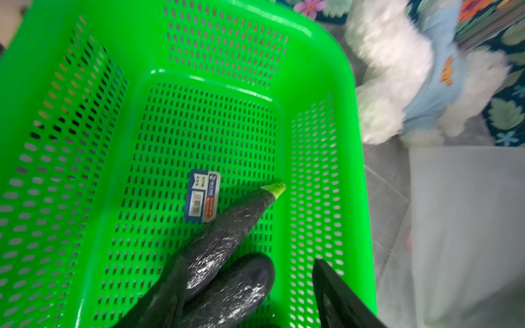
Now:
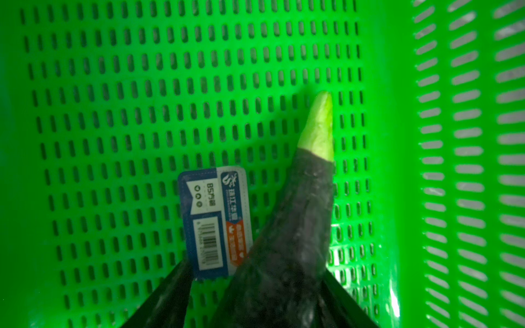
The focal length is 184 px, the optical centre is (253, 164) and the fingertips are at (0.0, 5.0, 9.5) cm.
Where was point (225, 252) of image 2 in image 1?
[203, 209]
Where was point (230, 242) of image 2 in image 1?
[206, 205]
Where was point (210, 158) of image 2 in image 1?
[206, 166]
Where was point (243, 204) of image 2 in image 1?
[216, 190]
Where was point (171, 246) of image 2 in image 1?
[178, 201]
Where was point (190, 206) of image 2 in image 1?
[192, 184]
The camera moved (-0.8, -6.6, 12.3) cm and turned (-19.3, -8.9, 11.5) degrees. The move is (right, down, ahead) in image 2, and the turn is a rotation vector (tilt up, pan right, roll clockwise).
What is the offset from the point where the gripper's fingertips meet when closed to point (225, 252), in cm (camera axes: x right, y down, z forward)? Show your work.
In image 1: (203, 209)
Lens distortion: small
With the camera's turn undone = (203, 209) rotated by (19.3, 8.9, -11.5) degrees = (237, 152)
Shift in y = 152 - 252 = -100 px
Pixels from centre = 152 - 164 = -12 px
Depth = (focal length × move down - pixels from centre × move ahead) / shift = (184 × (-6.6) - (-12) × 12.3) / (-100) = (-1214.4 - (-147.6)) / (-100) = -1066.8 / (-100) = 10.7 cm
Right of the camera ≈ -1.6 cm
Down from the camera ≈ 4.7 cm
Offset = (right, down, depth) - fingertips = (-1.6, 4.7, 10.7) - (0.0, 5.0, 9.5) = (-1.6, -0.3, 1.2) cm
Would closing now pinch that exact spot? maybe
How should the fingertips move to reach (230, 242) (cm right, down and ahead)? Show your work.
In image 1: (206, 205)
Lens distortion: small
With the camera's turn undone = (206, 205) rotated by (19.3, 8.9, -11.5) degrees = (239, 148)
Shift in y = 148 - 242 = -94 px
Pixels from centre = 148 - 164 = -16 px
Depth = (focal length × move down - pixels from centre × move ahead) / shift = (184 × (-6.6) - (-16) × 12.3) / (-94) = (-1214.4 - (-196.8)) / (-94) = -1017.6 / (-94) = 10.8 cm
Right of the camera ≈ -1.4 cm
Down from the camera ≈ 4.2 cm
Offset = (right, down, depth) - fingertips = (-1.4, 4.2, 10.8) - (0.0, 5.0, 9.5) = (-1.4, -0.8, 1.3) cm
Would closing now pinch that exact spot? maybe
